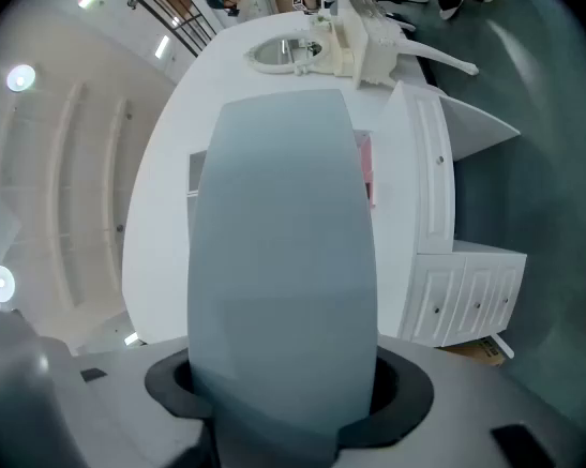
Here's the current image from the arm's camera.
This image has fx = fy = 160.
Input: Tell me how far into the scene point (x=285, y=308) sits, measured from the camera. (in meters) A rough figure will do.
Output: Approximately 0.06 meters
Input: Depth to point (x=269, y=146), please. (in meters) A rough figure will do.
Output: Approximately 0.09 meters
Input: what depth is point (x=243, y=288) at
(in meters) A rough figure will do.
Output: Approximately 0.07 meters
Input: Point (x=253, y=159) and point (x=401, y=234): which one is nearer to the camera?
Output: Point (x=253, y=159)
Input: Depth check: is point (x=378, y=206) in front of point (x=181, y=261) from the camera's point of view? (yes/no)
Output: Yes
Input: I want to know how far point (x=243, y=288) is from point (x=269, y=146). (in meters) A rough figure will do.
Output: Approximately 0.08 meters
